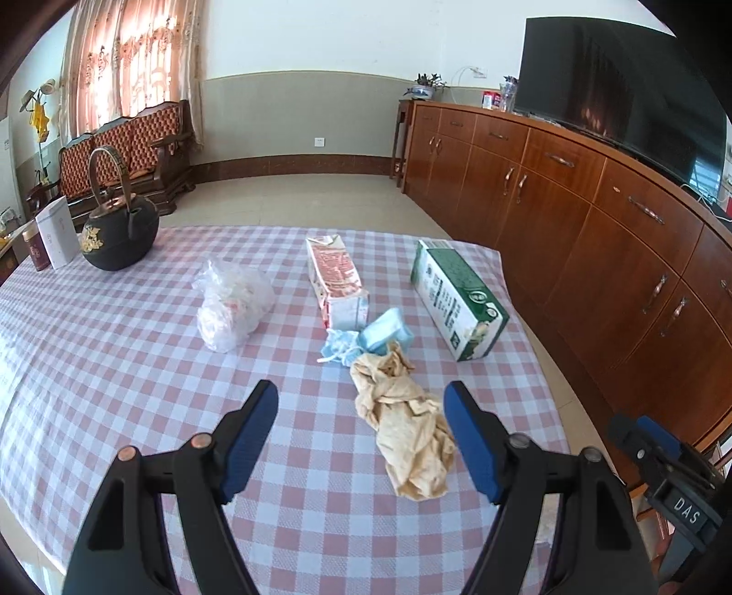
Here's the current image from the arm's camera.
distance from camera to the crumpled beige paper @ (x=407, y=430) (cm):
15.2
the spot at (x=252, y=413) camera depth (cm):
8.6
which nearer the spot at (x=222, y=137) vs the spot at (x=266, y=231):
spot at (x=266, y=231)
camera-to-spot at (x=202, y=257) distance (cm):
34.4
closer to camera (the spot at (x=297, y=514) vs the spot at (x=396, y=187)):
spot at (x=297, y=514)
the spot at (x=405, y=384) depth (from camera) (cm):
17.0
